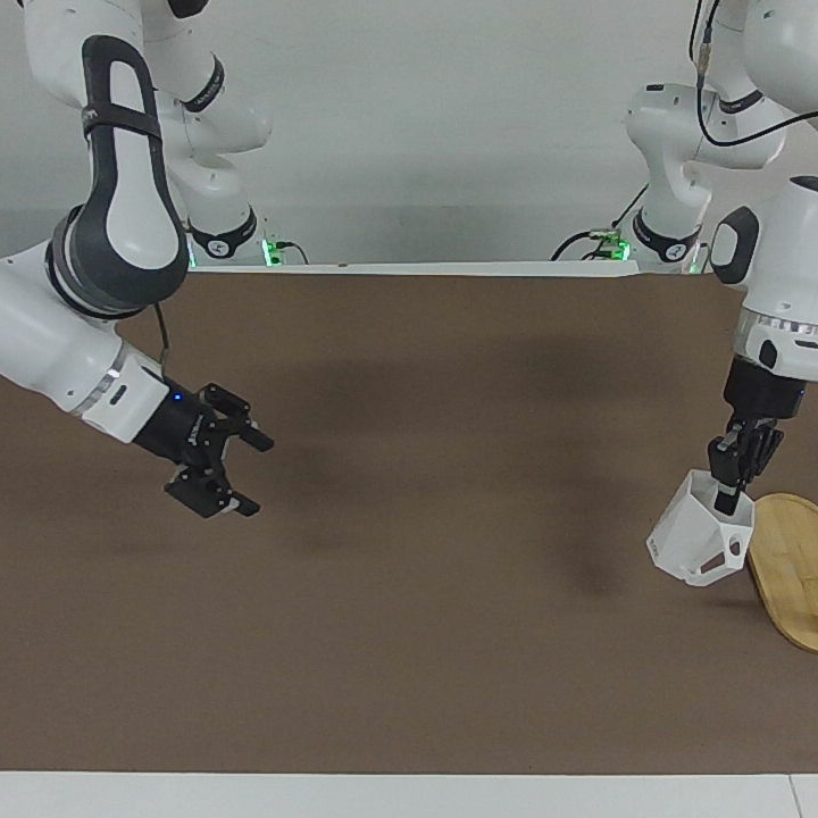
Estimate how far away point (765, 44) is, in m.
0.74
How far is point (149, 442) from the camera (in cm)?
70.1
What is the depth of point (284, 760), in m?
0.79
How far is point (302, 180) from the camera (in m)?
1.80
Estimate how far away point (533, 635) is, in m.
0.88
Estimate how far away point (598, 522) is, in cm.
96.7
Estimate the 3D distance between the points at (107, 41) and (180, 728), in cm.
72.5
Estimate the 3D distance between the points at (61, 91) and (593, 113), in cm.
132.2
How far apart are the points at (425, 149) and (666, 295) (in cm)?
81.4
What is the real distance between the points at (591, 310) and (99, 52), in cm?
82.3
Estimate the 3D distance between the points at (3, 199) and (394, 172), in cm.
101.7
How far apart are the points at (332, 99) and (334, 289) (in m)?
0.65
